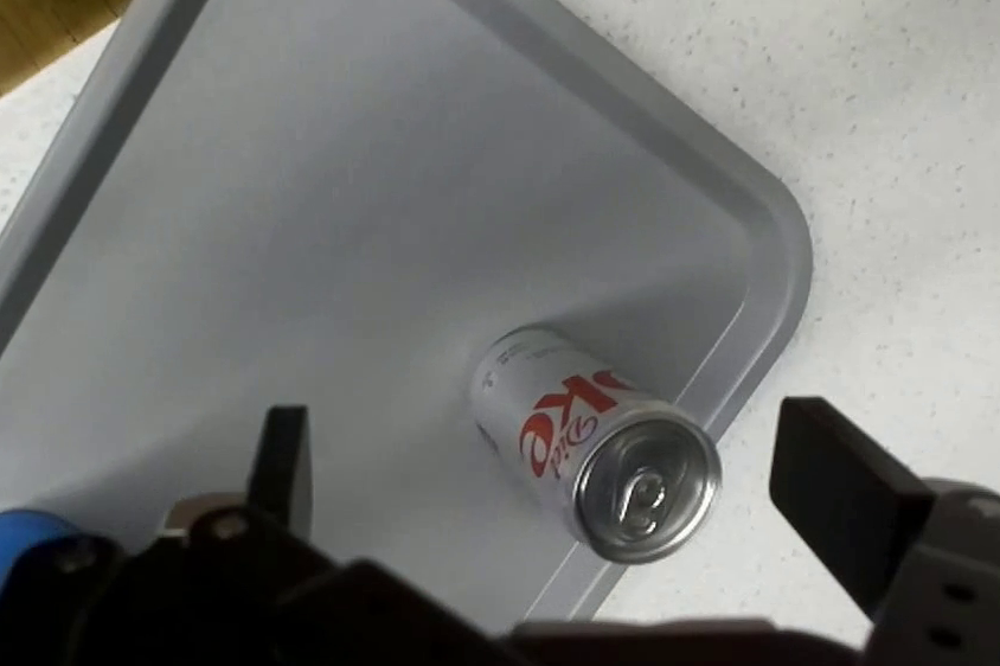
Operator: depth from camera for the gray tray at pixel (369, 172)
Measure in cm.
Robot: Its depth is about 34.0 centimeters.
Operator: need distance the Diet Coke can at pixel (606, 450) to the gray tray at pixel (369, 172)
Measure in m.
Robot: approx 0.142 meters
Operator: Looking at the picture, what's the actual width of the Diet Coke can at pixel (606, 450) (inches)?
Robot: It measures about 1.9 inches.
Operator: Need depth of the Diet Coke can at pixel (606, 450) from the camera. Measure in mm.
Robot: Approximately 278 millimeters.
